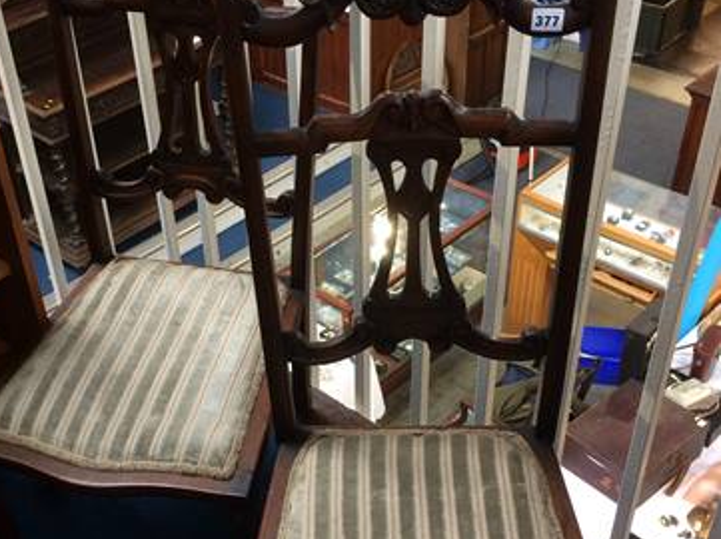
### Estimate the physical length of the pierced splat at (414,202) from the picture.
around 0.26 meters

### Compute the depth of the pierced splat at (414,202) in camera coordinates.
The depth is 1.69 meters.

